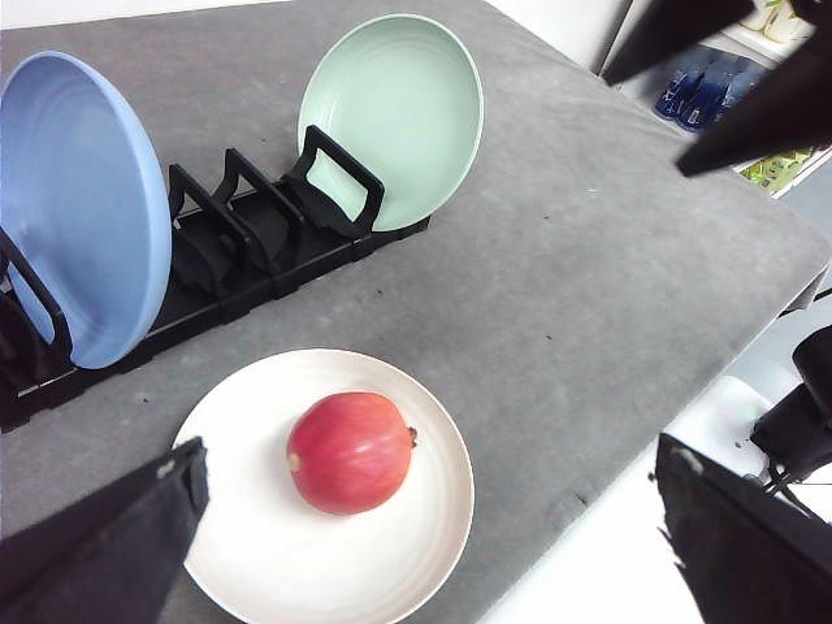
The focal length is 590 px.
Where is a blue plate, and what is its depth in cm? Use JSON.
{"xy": [85, 213], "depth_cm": 41.7}
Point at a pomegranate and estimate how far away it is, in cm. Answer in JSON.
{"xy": [351, 442], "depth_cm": 36.2}
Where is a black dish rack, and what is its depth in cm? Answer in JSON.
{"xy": [250, 246], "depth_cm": 45.5}
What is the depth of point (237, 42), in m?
0.780
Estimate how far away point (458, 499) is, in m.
0.419
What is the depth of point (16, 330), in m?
0.412
